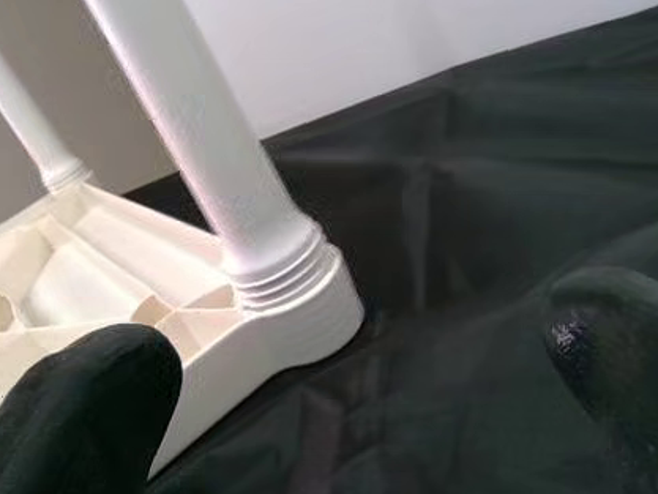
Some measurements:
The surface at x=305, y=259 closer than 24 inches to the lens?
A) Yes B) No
A
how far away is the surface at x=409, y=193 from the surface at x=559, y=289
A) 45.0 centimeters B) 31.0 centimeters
B
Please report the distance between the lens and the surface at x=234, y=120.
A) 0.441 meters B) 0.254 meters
B
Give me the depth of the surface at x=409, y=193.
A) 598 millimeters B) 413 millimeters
B
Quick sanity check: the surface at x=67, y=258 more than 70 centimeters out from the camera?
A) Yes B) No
B
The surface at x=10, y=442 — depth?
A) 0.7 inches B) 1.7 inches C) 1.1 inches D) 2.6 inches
D
